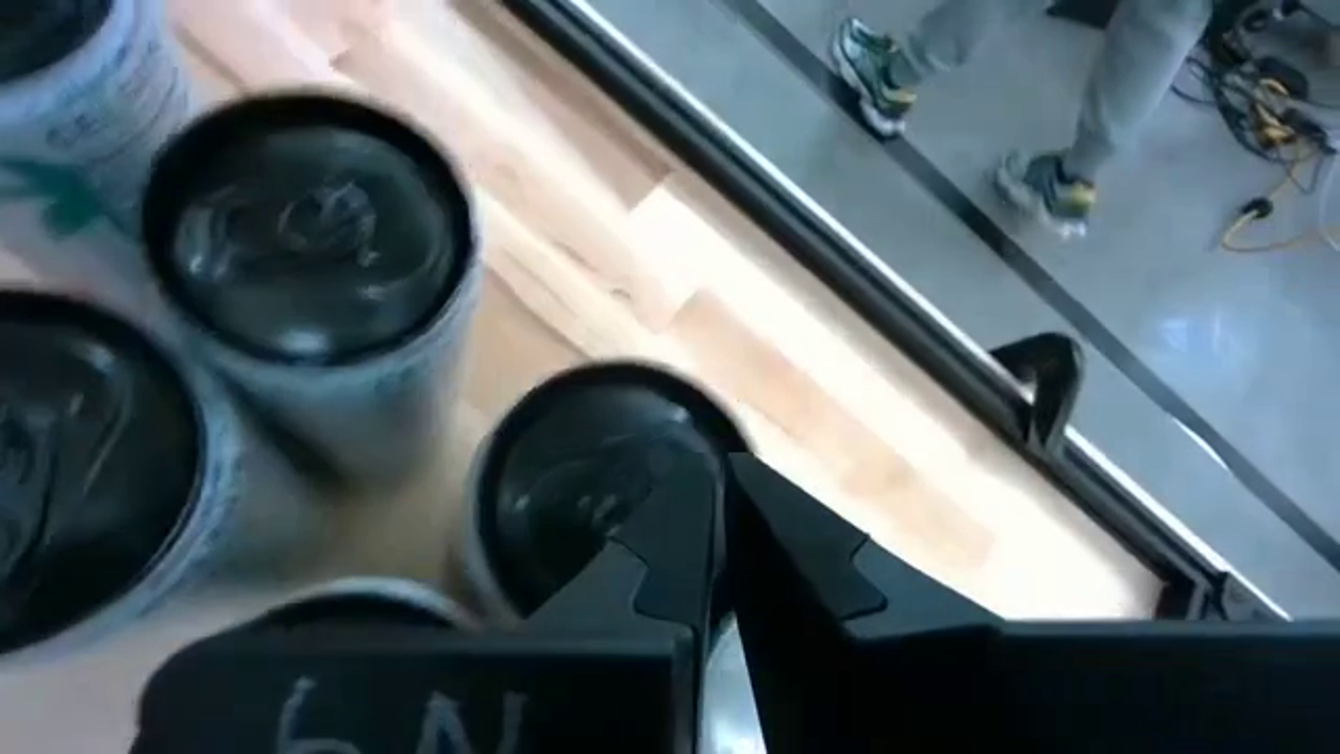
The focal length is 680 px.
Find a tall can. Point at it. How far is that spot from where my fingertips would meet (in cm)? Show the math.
Where the fingertips would meet: pixel (733, 487), depth ≈ 10.9 cm
Tall can: pixel (315, 241), depth ≈ 12.0 cm
Forward = object depth - fingertip depth = 12.0 - 10.9 = 1.1 cm
Right of the fingertips ≈ -7.3 cm
Down from the fingertips ≈ -4.1 cm
Distance = √(forward² + right² + down²) = √(1.1² + (-7.3)² + (-4.1)²) = 8.4 cm
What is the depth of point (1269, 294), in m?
1.950
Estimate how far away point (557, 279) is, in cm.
34.6
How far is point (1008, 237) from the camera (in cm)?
168.6
